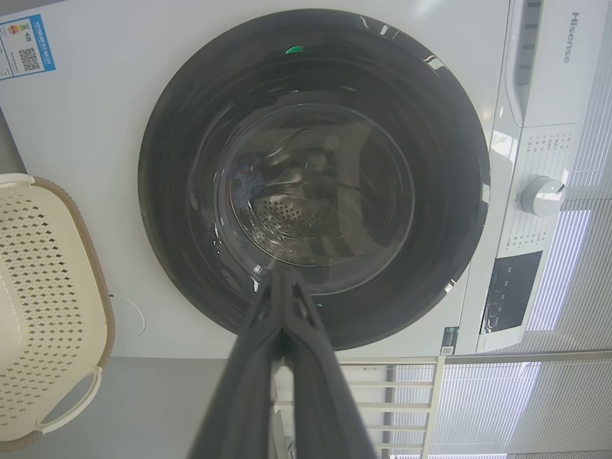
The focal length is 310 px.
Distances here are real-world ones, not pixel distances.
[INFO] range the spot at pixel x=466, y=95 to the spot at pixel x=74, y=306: 58.5 centimetres
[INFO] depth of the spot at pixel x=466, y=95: 35.0 centimetres
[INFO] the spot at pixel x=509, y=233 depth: 44.9 centimetres
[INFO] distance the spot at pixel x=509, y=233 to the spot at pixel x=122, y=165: 55.6 centimetres
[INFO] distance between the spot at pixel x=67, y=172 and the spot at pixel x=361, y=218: 43.9 centimetres
